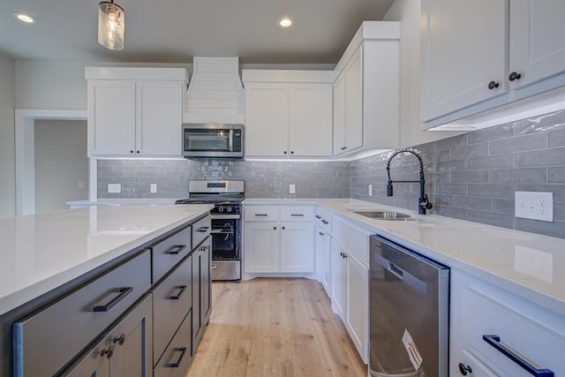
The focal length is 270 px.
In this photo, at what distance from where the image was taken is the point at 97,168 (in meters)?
3.50

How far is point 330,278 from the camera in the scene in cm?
241

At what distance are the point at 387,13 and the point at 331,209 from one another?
6.34 ft

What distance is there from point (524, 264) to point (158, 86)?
3615 millimetres

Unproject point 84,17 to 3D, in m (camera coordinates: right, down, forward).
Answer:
(-1.96, -1.69, 2.64)

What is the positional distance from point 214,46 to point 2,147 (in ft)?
9.76

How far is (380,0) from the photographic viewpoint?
2.35 meters

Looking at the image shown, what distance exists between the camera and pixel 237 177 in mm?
3588

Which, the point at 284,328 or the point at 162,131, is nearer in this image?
the point at 284,328

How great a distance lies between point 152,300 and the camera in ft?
3.33

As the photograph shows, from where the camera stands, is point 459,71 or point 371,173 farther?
point 371,173

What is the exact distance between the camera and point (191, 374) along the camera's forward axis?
1.58 meters

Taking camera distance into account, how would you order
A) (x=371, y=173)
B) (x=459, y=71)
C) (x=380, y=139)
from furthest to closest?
(x=371, y=173) > (x=380, y=139) > (x=459, y=71)

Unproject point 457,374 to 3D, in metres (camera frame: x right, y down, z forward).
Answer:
(0.52, 0.55, 0.79)

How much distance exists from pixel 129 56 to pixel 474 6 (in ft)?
12.1

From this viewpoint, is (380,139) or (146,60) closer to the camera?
(380,139)

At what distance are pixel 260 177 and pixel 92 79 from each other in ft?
7.62

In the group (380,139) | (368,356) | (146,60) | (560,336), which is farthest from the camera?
(146,60)

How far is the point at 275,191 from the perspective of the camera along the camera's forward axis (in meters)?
3.62

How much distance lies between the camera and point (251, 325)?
6.94 ft

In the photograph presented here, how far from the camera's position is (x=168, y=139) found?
326 centimetres

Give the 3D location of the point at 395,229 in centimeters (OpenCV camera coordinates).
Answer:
(53, 20, 126)

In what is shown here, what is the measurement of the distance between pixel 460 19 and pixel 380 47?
1.18 meters
